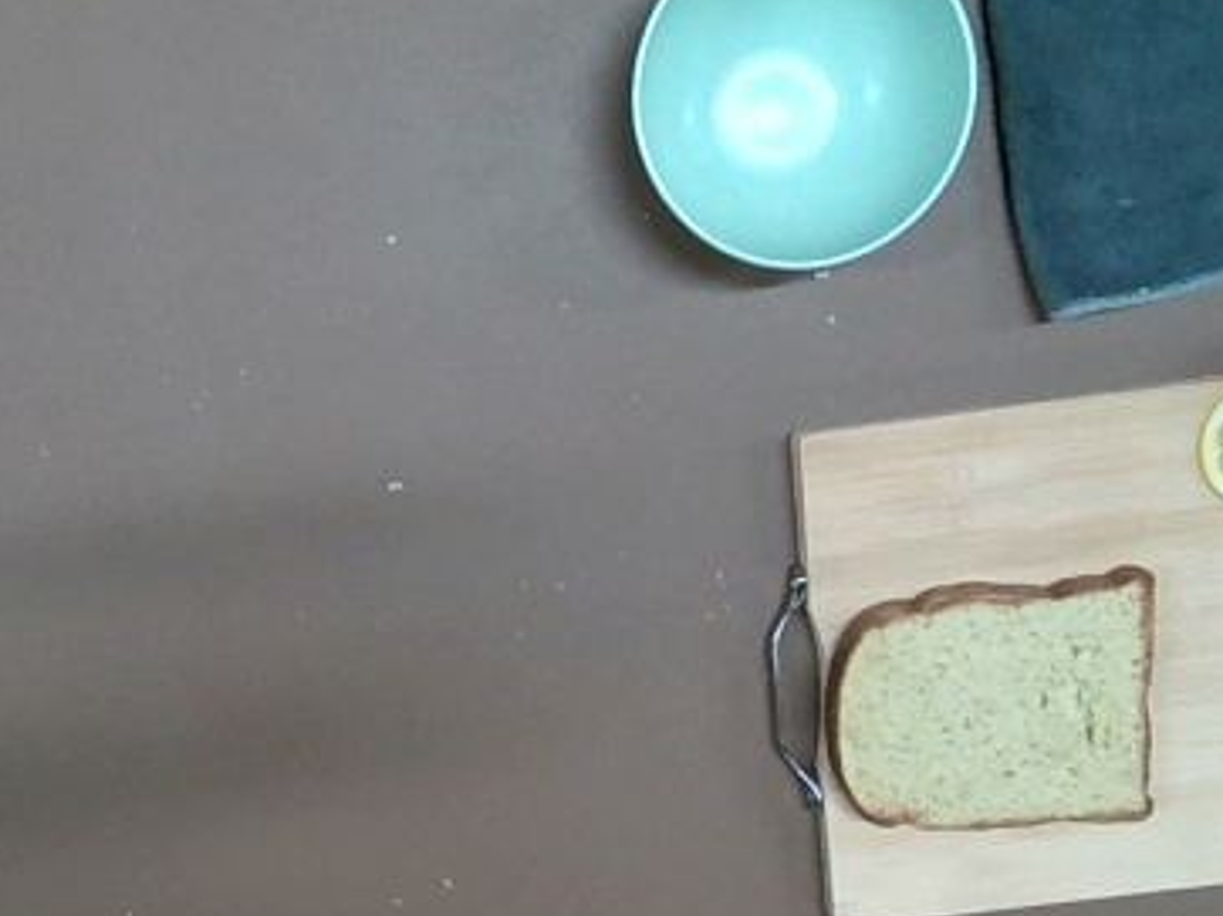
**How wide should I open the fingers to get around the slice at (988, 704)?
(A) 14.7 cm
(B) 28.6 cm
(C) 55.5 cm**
(A) 14.7 cm

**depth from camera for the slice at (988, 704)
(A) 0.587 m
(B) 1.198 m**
(A) 0.587 m

